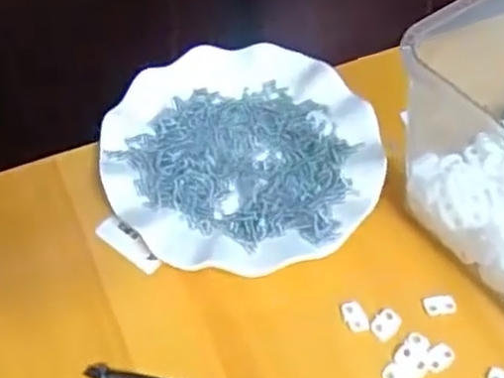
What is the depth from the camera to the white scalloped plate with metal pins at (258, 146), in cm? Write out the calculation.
Opposite edges: (99, 159), (386, 159)
Actual size across the line of sight ≈ 19.4 cm
Size in pixels = 386 − 99 = 287 px
Focal length ≈ 710 px
Depth = focal length × actual size / size in pixels = 710 × 19.4 / 287 = 48.0 cm
